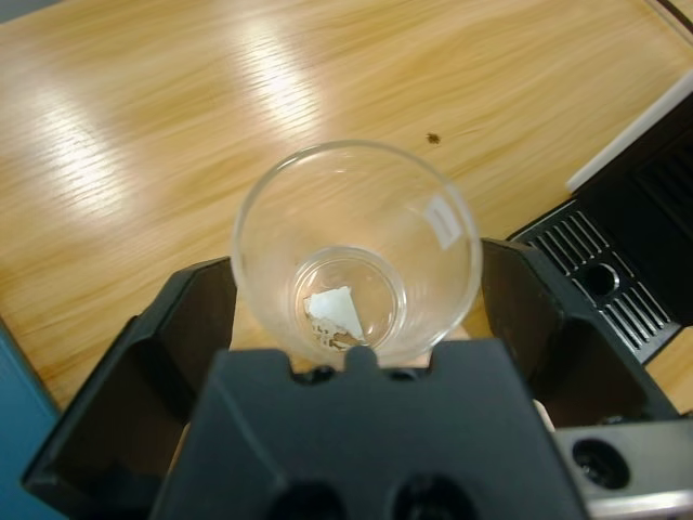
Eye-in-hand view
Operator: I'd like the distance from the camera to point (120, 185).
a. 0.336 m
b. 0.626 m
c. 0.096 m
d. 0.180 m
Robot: d
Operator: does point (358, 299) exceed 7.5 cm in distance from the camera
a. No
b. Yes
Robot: b
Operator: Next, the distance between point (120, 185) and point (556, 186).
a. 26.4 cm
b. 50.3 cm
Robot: a
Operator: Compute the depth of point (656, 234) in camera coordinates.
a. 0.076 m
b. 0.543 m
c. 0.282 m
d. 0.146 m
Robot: d
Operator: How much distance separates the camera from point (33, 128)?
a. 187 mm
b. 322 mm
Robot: a
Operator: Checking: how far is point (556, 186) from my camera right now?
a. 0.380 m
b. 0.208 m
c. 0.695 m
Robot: b
